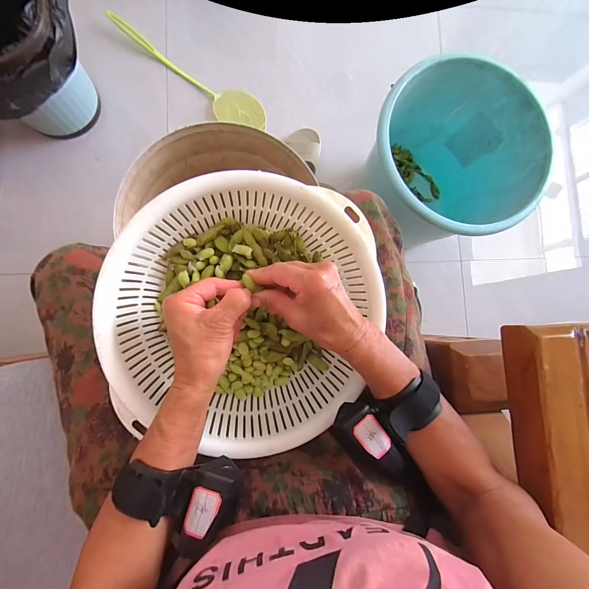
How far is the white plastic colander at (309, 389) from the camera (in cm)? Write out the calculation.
Edges: (92, 314), (385, 314)
Real size ≈ 31.3 cm
Apparent size = 385 - 92 = 293 px
Focal length ≈ 310 px
Depth = focal length × real size / apparent size = 310 × 31.3 / 293 = 33.1 cm
